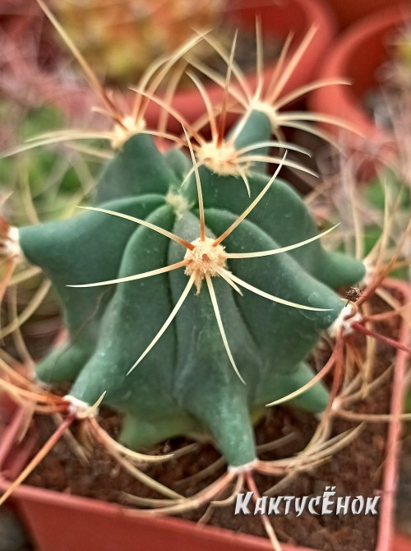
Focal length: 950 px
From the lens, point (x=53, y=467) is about 6.6 in away.
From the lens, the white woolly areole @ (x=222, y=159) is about 5.5 in away.
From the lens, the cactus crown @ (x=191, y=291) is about 5.5 in away.
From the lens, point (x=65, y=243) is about 5.6 in away.
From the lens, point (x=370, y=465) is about 6.4 in away.
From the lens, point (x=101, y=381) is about 5.4 in away.
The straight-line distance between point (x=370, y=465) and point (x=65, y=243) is 2.6 in.
